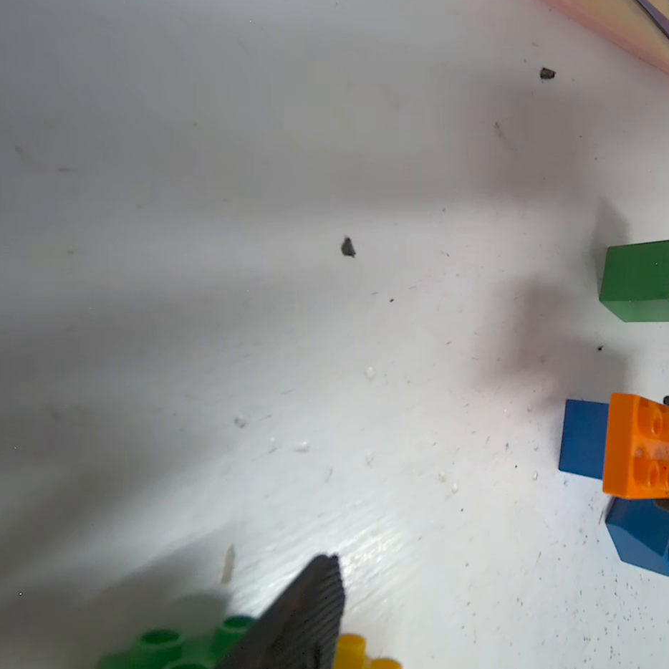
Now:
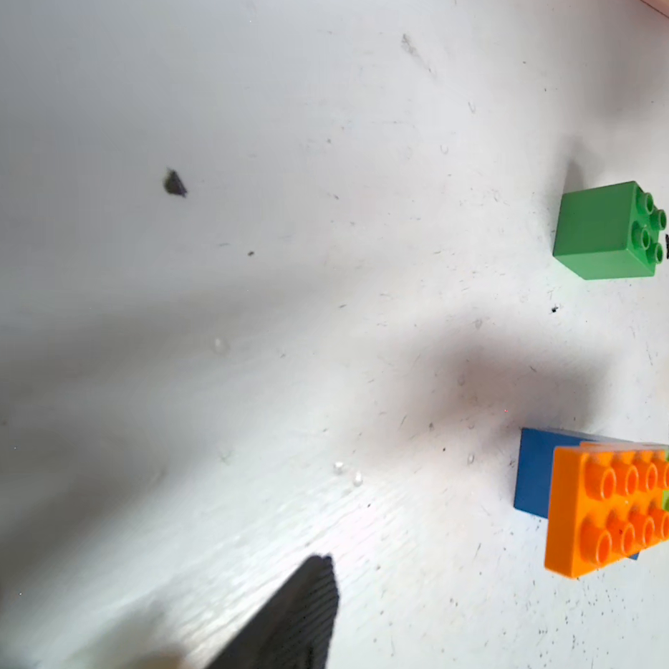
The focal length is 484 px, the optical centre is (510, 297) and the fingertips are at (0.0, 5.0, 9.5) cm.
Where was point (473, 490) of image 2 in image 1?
[536, 503]
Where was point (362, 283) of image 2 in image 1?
[462, 324]
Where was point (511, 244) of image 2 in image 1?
[568, 291]
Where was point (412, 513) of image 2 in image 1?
[492, 519]
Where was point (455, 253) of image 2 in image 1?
[528, 298]
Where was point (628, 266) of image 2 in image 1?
[665, 313]
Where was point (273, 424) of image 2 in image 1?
[401, 437]
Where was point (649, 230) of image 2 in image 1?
out of view
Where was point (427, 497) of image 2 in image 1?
[503, 506]
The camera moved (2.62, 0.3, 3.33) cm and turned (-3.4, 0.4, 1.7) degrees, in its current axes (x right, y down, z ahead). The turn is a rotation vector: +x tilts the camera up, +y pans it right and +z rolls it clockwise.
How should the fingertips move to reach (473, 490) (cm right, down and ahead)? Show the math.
In image 1: (536, 503)
Lens distortion: small
Corrected for the turn = (536, 503) rotated by (3.4, -0.4, -1.7) degrees = (538, 469)
Shift in x = 538 - 473 = 65 px
Pixels from centre = 538 - 510 = 28 px
Depth = (focal length · move right - pixels from centre · move ahead) / shift = (484 · 2.62 - 28 · 3.33) / 65 = (1268.08 - 93.24) / 65 = 1174.84 / 65 = 18.1 cm
Right of the camera ≈ -1.4 cm
Down from the camera ≈ 6.8 cm
From the fingertips = (right, down, depth) - fingertips = (-1.4, 6.8, 18.1) - (0.0, 5.0, 9.5) = (-1.4, 1.8, 8.6) cm
Between the fingers? no
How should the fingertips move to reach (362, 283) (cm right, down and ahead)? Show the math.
In image 1: (462, 324)
Lens distortion: small
Corrected for the turn = (462, 324) rotated by (3.4, -0.4, -1.7) degrees = (459, 297)
Shift in x = 459 - 362 = 97 px
Pixels from centre = 459 - 510 = -51 px
Depth = (focal length · move right - pixels from centre · move ahead) / shift = (484 · 2.62 - (-51) · 3.33) / 97 = (1268.08 - (-169.83)) / 97 = 1437.91 / 97 = 14.8 cm
Right of the camera = (x - centre x) · depth / focal length = (362 - 510) · 14.8 / 484 = -4.5 cm
Down from the camera = (y - centre y) · depth / focal length = (283 - 297) · 14.8 / 484 = -0.4 cm
From the fingertips = (right, down, depth) - fingertips = (-4.5, -0.4, 14.8) - (0.0, 5.0, 9.5) = (-4.5, -5.4, 5.3) cm
Between the fingers? no
